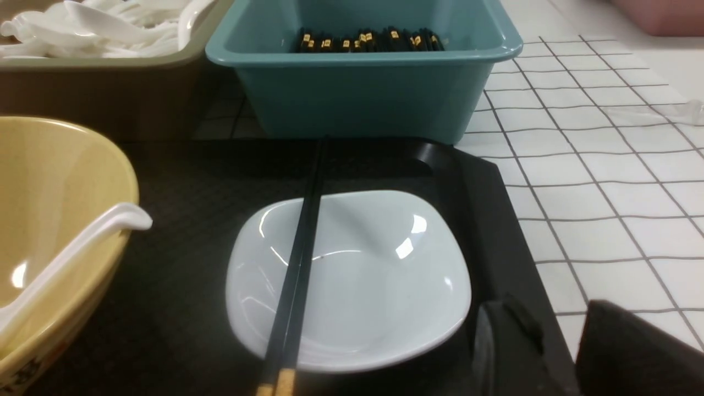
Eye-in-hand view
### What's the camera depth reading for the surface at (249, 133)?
around 0.447 meters

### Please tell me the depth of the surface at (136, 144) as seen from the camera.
around 0.411 meters

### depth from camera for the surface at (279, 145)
around 0.404 meters

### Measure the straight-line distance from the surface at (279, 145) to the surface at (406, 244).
around 0.154 meters

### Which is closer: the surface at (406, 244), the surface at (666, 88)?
the surface at (406, 244)

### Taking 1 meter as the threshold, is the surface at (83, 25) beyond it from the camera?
no

